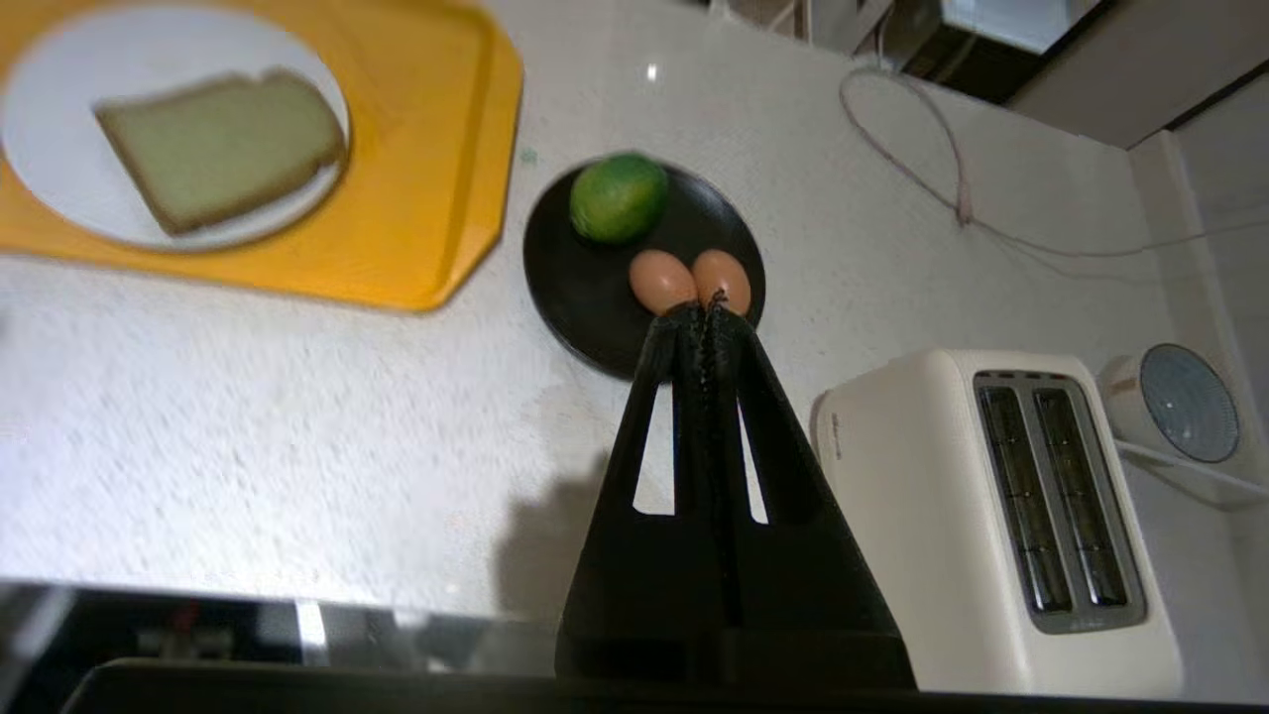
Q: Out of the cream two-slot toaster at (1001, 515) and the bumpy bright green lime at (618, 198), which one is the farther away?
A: It would be the bumpy bright green lime.
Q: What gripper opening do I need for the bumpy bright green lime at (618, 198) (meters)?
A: 0.073 m, roughly.
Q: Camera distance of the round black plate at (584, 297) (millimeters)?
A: 494 mm, roughly.
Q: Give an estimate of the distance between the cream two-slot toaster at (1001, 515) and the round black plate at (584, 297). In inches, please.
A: Estimated: 12.3 in.
